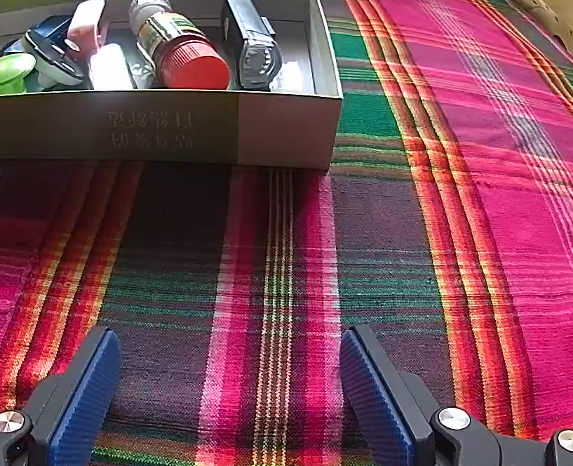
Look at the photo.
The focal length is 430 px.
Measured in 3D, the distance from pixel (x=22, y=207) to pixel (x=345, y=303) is 13 cm.
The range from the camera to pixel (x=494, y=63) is 27 cm.
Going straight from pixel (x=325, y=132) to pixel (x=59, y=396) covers 13 cm.
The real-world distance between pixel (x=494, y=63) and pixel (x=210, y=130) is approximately 23 cm.
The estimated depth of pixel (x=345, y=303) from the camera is 14 cm.
